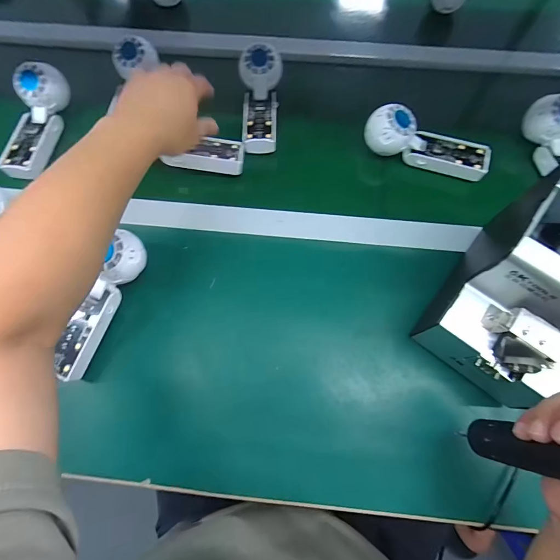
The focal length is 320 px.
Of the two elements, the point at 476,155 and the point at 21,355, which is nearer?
the point at 21,355

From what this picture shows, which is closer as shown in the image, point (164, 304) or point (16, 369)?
point (16, 369)

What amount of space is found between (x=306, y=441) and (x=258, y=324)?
0.159 m

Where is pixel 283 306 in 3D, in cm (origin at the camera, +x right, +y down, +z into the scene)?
(0.4, 3.7, 44.7)

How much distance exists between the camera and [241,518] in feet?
1.134

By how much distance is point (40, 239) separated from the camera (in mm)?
247

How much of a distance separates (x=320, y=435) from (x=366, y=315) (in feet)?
0.521

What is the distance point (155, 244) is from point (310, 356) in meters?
0.247

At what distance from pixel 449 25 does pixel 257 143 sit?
19.28 inches

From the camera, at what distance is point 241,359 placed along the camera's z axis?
1.423 ft

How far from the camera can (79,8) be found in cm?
92.9

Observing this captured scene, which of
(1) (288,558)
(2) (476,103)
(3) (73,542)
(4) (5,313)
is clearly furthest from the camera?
(2) (476,103)

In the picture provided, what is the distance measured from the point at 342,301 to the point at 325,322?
37 mm

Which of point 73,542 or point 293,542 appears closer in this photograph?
point 73,542

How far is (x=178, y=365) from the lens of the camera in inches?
16.12

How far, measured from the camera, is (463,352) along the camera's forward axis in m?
0.320

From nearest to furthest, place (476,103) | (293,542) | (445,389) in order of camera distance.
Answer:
(293,542), (445,389), (476,103)

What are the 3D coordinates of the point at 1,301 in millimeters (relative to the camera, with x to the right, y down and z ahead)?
(-191, 15, 221)

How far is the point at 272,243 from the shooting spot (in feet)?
1.459

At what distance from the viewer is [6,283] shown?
0.225 m

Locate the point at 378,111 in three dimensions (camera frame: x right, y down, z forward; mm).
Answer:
(134, -229, 439)

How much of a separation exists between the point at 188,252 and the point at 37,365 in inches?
8.61

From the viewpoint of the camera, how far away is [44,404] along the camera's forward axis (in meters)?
0.231
